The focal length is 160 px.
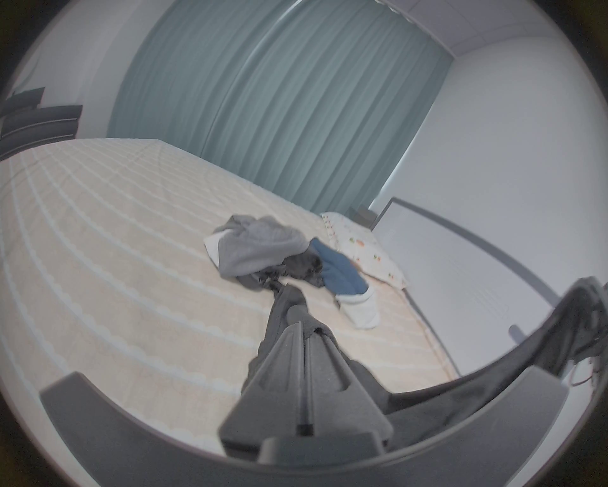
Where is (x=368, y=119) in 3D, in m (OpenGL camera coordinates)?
(0.589, 1.116, -1.209)

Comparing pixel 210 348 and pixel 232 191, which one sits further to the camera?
pixel 232 191

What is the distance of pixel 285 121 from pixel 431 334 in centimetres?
171.9

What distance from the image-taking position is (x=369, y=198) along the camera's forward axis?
1.572m

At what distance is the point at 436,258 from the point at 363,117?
1312 mm

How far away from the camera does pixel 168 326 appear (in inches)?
7.07

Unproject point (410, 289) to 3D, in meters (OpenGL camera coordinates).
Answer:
(0.548, -0.239, -0.733)

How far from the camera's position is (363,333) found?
1.260 feet

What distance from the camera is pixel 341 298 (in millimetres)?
407

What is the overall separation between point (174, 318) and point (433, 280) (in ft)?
3.031

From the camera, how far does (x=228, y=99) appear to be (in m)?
1.079

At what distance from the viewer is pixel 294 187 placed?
1.476m

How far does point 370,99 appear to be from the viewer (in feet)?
3.649

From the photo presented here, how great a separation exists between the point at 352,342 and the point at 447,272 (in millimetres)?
598

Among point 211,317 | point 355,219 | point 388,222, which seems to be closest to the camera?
point 211,317

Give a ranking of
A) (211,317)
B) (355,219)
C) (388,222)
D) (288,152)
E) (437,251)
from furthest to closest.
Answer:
(355,219)
(288,152)
(388,222)
(437,251)
(211,317)

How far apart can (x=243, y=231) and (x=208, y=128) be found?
1.503 m

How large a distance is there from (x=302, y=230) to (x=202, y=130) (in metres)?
1.401

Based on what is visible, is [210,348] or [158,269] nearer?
[210,348]

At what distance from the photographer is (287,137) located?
4.173ft

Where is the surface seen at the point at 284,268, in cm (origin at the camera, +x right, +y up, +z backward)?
(-4.6, -6.0, -39.2)

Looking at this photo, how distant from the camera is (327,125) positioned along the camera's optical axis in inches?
48.50

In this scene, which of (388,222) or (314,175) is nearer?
(388,222)
